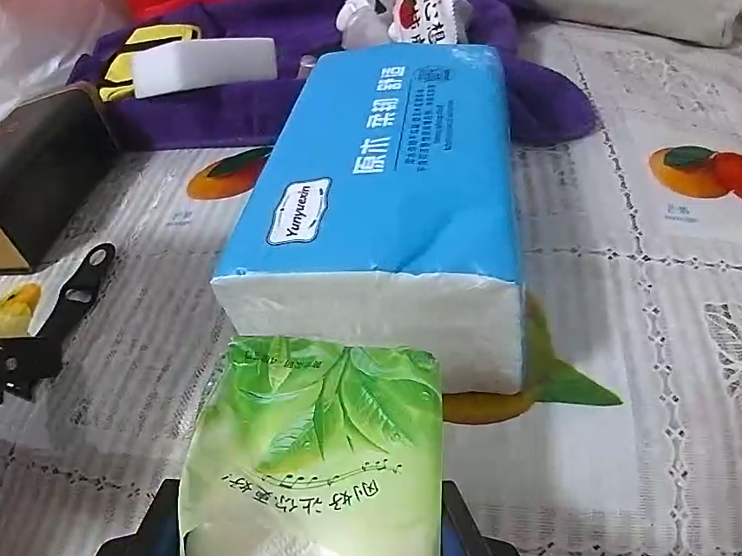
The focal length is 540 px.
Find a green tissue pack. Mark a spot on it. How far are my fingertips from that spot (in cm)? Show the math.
Where the fingertips would meet: at (313, 504), depth ≈ 12.9 cm
Green tissue pack: at (309, 500), depth ≈ 10.3 cm
Forward = object depth - fingertip depth = 10.3 - 12.9 = -2.6 cm
Right of the fingertips ≈ -0.1 cm
Down from the fingertips ≈ -0.8 cm
Straight-line distance = √(forward² + right² + down²) = √((-2.6)² + (-0.1)² + (-0.8)²) = 2.7 cm
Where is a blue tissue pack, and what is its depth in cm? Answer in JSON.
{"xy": [377, 222], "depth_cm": 14.3}
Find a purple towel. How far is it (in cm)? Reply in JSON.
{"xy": [550, 108], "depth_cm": 23.4}
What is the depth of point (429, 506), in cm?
10.1
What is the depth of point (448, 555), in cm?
9.6
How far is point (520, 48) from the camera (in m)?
0.308
